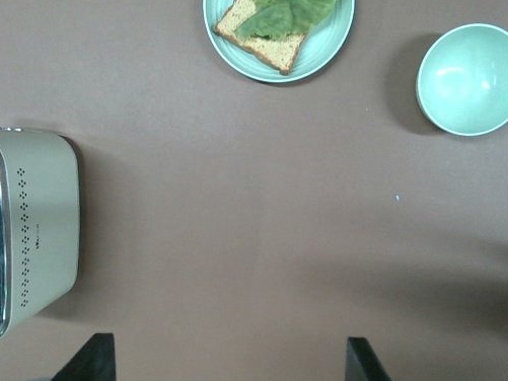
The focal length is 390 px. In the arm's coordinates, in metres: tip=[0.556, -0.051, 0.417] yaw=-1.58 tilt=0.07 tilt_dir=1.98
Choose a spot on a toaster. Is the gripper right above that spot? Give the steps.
Toaster: pixel (0, 235)
Going straight down, the gripper lands at: (266, 219)
Gap right in the image ~ -0.281 m
Gap up in the image ~ 0.009 m (measured in the arm's xy plane; from this camera angle, the point appears below the landing spot)
Image right, in the arm's axes = (cos(yaw), sin(yaw)) = (cos(-1.58), sin(-1.58)) = (-0.009, -1.000)
Image up, in the arm's axes = (-sin(yaw), cos(yaw)) = (1.000, -0.009)
Move = gap right * image right + gap up * image up = -0.281 * (-0.009, -1.000) + 0.009 * (1.000, -0.009) = (0.012, 0.281) m
New position = tip + move = (0.556, -0.051) + (0.012, 0.281) = (0.568, 0.230) m
Distance to move = sqrt(0.012**2 + 0.281**2) = 0.281 m
Lined up (within 0.02 m)? 0.281 >= 0.02, so no
